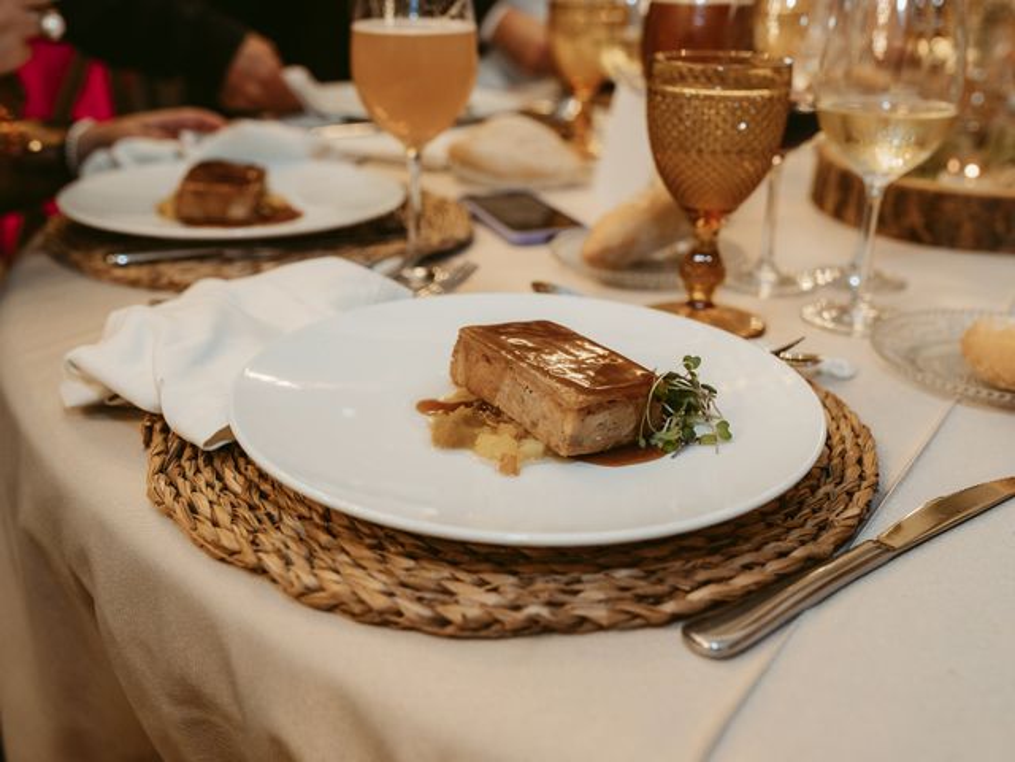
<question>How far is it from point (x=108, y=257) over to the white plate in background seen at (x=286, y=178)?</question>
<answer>248 mm</answer>
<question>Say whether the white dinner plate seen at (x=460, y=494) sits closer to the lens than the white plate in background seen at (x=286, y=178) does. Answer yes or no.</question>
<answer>Yes</answer>
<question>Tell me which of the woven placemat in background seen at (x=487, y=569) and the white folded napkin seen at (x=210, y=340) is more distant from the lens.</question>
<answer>The white folded napkin</answer>
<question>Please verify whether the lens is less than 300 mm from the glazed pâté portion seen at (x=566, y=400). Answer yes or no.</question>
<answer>No</answer>
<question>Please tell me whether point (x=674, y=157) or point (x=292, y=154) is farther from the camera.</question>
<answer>Point (x=292, y=154)</answer>
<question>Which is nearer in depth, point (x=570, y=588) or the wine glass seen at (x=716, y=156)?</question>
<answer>Point (x=570, y=588)</answer>
